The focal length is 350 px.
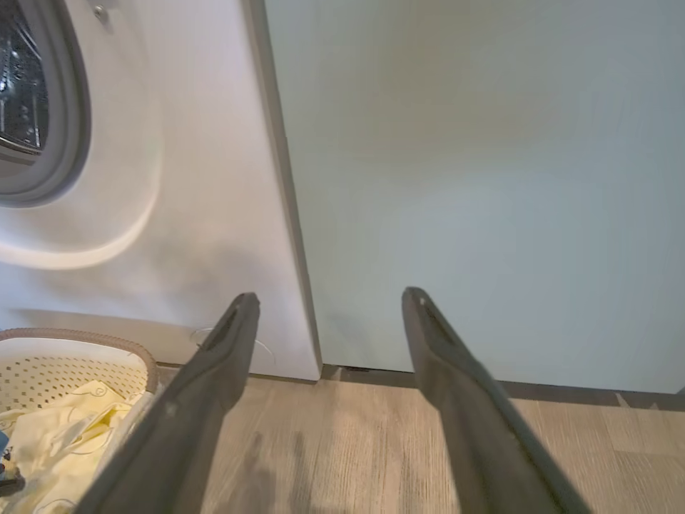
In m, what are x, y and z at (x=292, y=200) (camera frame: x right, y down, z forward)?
(-0.039, -0.045, 0.277)

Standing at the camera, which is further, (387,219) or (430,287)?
(430,287)

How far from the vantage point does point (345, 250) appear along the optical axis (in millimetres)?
298

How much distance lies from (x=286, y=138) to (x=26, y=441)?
0.470 meters

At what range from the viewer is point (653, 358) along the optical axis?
0.354m

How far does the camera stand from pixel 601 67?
183mm

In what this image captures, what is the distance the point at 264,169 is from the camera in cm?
25.1

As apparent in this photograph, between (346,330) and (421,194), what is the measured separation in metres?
0.188

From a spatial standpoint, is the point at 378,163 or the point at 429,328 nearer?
the point at 429,328

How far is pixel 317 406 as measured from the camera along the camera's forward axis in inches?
19.24

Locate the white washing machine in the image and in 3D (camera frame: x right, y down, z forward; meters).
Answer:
[198, 178], at (-0.109, -0.060, 0.264)

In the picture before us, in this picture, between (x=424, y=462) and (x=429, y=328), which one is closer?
(x=429, y=328)

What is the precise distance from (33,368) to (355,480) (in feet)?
1.488

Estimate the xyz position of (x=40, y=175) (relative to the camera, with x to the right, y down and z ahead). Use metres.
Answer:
(-0.279, -0.076, 0.308)

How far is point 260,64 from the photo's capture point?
0.662ft

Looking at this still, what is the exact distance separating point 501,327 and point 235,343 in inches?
12.65

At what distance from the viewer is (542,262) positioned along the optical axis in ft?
0.926

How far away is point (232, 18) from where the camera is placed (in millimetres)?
185
